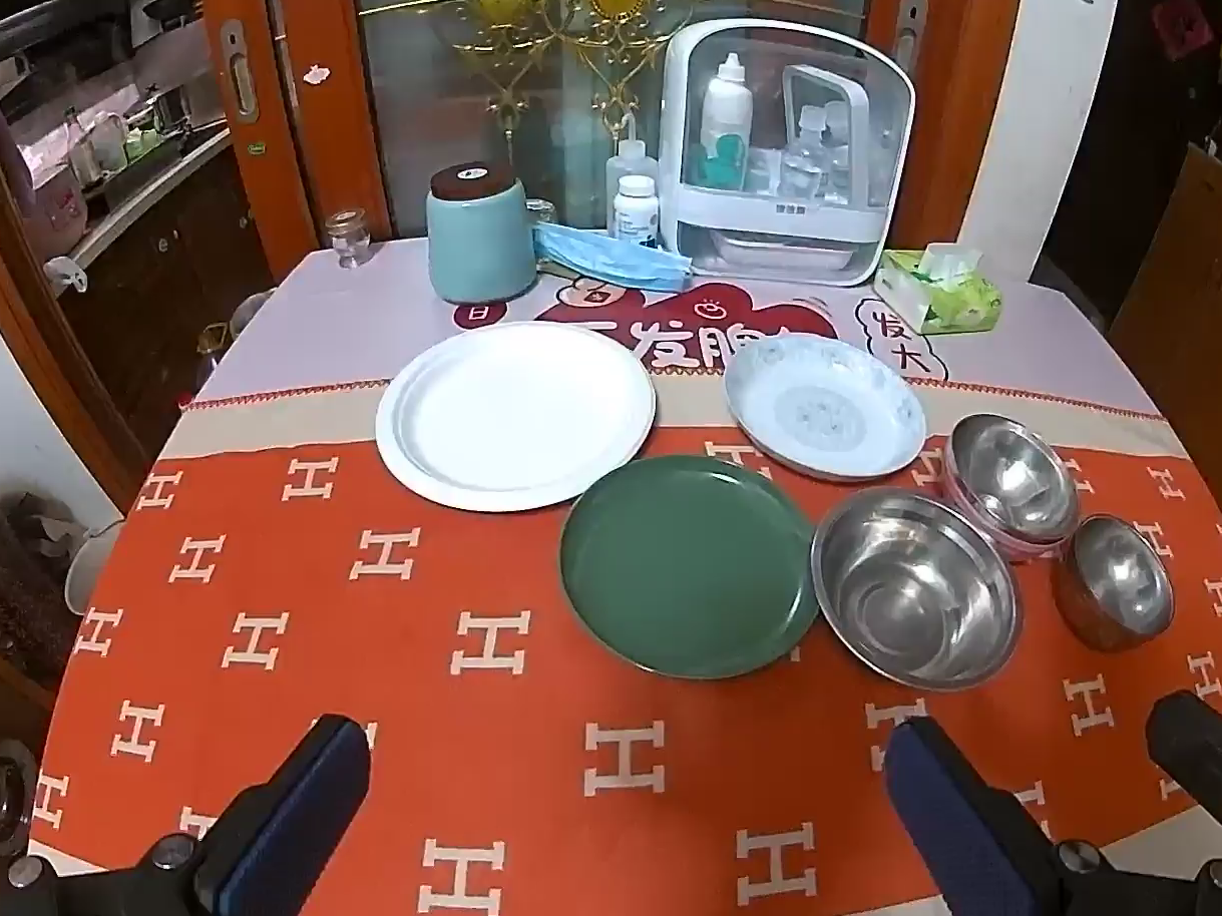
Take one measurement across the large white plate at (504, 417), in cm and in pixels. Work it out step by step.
True span: about 22.9 cm
Edge pixels: (378, 416), (653, 416)
Apparent span = 653 - 378 = 275 px
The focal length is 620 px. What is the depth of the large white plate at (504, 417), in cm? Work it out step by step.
Depth = focal length * true span / apparent span = 620 * 22.9 / 275 = 51.6 cm
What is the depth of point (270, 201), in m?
0.676
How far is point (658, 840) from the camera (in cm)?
31.3
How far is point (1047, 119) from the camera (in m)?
0.524
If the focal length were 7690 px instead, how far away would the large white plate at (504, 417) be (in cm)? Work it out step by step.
Depth = focal length * true span / apparent span = 7690 * 22.9 / 275 = 640.4 cm
